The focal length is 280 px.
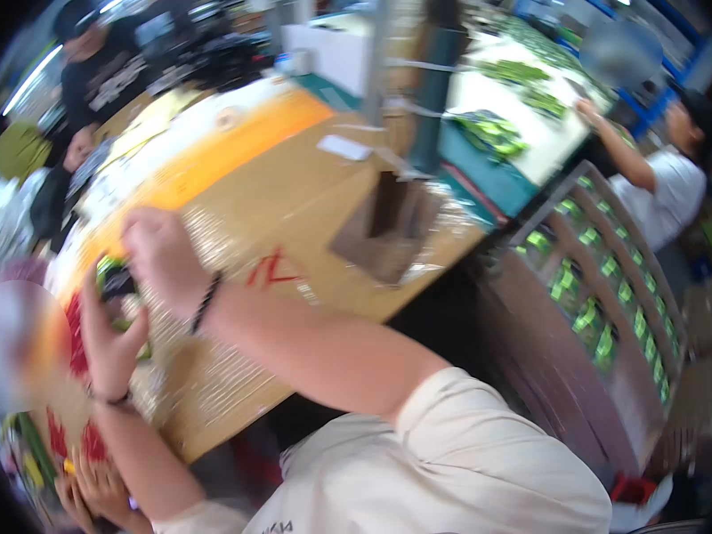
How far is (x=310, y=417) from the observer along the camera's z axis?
1.741 feet

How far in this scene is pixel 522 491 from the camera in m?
0.115

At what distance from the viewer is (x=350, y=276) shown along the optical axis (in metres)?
0.327

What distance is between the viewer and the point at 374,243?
1.080 feet

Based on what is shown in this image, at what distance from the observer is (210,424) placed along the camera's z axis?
0.262 meters

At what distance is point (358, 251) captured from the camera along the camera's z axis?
331 millimetres

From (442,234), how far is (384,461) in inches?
11.58

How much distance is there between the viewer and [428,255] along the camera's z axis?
1.131ft

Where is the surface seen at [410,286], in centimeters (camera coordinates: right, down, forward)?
(6.6, 2.4, 32.9)

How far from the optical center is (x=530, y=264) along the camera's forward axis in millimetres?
354

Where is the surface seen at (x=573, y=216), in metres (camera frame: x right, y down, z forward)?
(0.413, -0.103, 0.397)

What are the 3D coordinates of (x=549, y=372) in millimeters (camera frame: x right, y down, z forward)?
(385, 208, 416)

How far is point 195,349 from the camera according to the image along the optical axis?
0.286 metres
